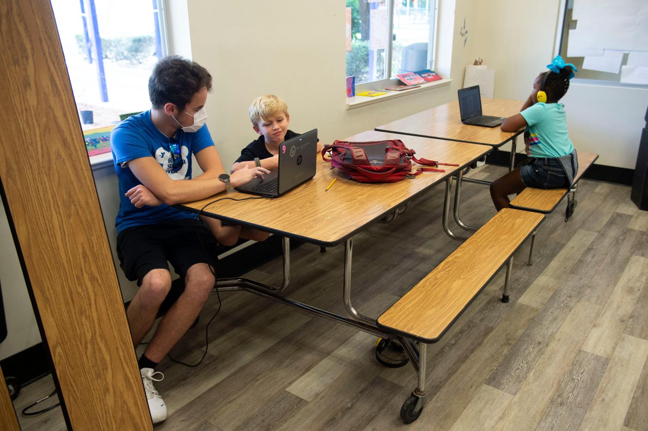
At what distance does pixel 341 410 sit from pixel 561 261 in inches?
73.4

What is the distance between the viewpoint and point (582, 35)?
14.8 feet

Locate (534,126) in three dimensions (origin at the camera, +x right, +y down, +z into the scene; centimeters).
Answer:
(123, -52, 312)

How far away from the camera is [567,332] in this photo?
8.13 feet

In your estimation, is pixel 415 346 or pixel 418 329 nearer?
pixel 418 329

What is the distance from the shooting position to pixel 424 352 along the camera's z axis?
189cm

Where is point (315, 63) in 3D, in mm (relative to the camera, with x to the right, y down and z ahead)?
(-54, -930, 3281)

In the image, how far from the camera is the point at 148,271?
2.04 m

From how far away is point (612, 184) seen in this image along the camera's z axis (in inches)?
181

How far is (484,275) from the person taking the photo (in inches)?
82.0

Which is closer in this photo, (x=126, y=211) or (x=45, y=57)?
(x=45, y=57)

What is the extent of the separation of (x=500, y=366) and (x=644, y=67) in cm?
325

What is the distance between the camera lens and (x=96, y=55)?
2.38 meters

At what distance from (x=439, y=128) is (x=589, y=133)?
206 cm

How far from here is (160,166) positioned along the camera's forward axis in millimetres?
2078

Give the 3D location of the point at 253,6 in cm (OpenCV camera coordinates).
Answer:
(-37, -108, 277)

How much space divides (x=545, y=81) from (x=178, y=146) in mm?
2069

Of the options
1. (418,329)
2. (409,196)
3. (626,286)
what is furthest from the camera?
(626,286)

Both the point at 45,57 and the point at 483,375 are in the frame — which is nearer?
the point at 45,57

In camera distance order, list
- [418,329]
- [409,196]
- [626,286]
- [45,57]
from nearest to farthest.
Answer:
[45,57]
[418,329]
[409,196]
[626,286]

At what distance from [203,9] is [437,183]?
4.49 feet

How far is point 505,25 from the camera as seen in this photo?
16.0 feet

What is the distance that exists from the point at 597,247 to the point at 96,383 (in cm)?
300
